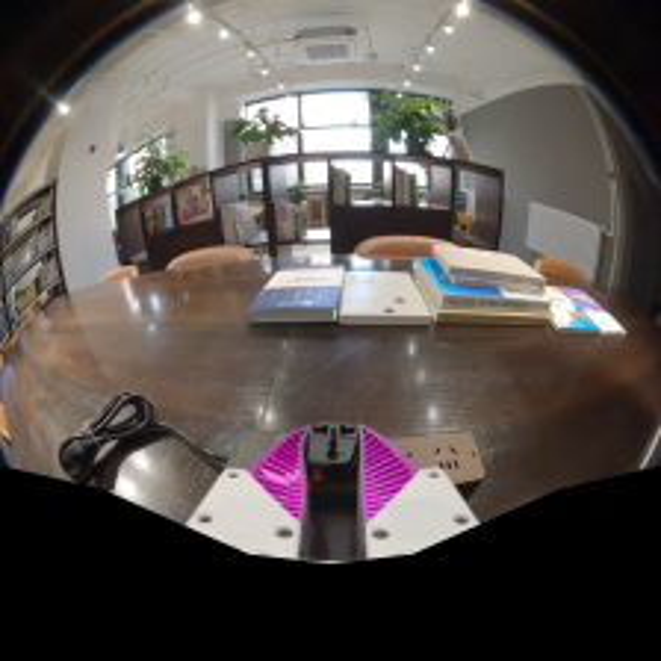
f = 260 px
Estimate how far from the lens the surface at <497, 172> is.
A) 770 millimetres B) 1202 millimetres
B
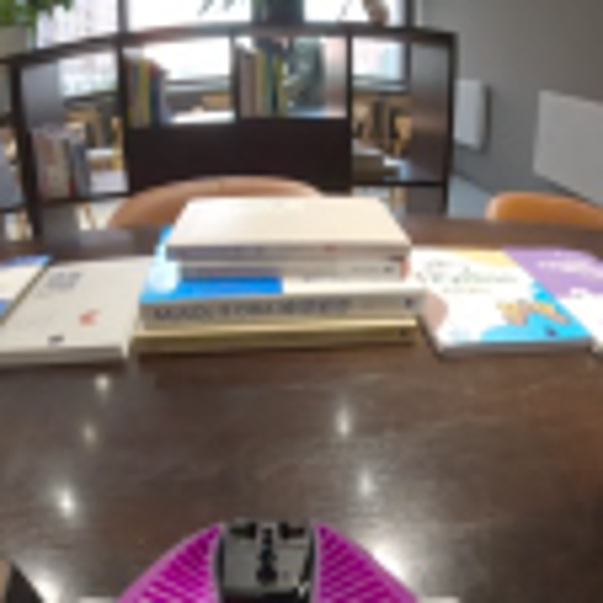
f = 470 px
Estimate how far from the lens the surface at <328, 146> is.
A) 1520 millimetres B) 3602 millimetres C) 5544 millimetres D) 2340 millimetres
A
